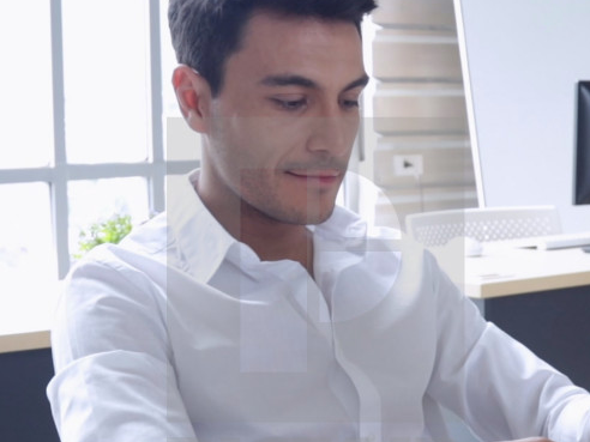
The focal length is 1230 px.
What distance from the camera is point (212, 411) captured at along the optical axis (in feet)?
4.65

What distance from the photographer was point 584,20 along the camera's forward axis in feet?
17.7

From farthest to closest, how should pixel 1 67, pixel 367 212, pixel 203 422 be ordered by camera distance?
pixel 1 67, pixel 367 212, pixel 203 422

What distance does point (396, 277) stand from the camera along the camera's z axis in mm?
1580

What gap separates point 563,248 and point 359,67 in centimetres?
250

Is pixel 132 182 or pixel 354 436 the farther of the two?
pixel 132 182

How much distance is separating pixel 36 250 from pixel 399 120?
1.58m

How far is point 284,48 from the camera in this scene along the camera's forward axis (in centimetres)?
145

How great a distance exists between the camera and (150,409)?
1267 mm

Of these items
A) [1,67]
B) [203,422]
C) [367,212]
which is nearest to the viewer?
[203,422]

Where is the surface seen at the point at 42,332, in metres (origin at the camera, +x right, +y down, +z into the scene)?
(-0.51, 0.23, 2.50)

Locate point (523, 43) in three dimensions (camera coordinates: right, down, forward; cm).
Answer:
(96, -75, 516)

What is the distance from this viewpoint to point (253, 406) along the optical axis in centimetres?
143

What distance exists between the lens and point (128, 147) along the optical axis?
4.97m

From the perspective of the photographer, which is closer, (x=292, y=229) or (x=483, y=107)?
(x=292, y=229)

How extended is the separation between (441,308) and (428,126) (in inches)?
144

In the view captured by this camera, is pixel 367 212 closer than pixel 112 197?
Yes

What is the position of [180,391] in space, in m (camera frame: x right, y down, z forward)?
(-0.13, 0.20, 1.41)

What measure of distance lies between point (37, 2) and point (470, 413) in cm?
345

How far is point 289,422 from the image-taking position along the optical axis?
1.45 meters

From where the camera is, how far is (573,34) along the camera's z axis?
17.5 feet

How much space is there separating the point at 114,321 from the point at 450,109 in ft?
13.2

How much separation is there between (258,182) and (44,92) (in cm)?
339
